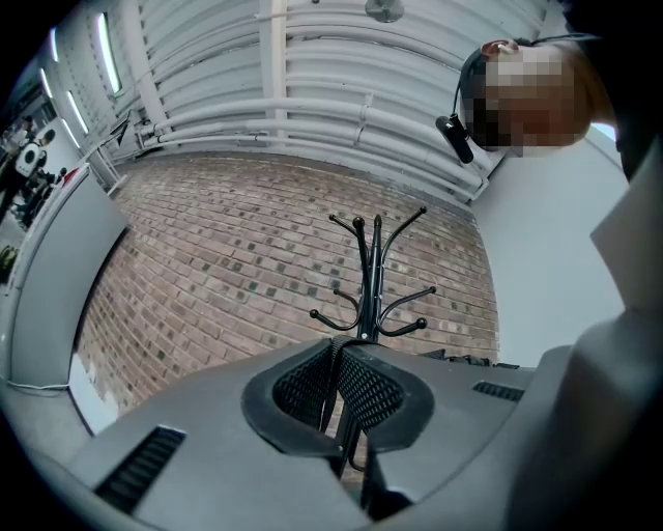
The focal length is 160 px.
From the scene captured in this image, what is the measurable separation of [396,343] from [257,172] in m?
1.372

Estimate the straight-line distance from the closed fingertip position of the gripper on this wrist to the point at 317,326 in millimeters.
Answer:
515

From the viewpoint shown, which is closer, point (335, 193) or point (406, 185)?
point (335, 193)

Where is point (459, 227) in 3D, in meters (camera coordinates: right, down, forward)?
(0.988, -0.284, 0.986)

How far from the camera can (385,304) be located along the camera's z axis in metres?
0.653

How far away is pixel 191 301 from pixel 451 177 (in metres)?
1.826

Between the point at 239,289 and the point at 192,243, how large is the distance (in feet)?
1.422

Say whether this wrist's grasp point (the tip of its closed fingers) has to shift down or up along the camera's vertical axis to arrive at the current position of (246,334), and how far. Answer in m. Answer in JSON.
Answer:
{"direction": "down", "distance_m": 0.220}

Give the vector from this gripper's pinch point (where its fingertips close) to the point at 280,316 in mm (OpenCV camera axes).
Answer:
(-207, 154, 474)

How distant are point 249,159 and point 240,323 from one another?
4.294 ft

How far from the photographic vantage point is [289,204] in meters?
0.866

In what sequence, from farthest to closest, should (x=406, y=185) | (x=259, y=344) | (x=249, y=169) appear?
(x=406, y=185)
(x=249, y=169)
(x=259, y=344)

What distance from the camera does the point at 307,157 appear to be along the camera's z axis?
116.8 cm

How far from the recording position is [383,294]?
0.674 meters

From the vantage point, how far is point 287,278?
661 millimetres

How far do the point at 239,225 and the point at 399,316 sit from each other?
914mm

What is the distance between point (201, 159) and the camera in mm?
1100

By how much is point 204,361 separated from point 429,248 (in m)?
1.246

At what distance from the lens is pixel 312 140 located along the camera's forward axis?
1.046 metres

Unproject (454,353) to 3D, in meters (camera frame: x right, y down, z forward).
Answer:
(0.585, 0.421, 0.567)

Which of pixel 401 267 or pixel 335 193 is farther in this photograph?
pixel 335 193

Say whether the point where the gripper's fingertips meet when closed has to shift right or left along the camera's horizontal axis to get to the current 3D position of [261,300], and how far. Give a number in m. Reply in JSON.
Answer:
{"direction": "left", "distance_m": 0.293}

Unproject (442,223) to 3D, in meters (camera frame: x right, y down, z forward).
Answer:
(0.810, -0.297, 0.970)

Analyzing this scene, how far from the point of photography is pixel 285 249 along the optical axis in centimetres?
72.6

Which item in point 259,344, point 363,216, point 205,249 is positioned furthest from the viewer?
point 363,216

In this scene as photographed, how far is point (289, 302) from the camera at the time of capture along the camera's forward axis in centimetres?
61.6

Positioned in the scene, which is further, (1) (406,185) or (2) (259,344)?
(1) (406,185)
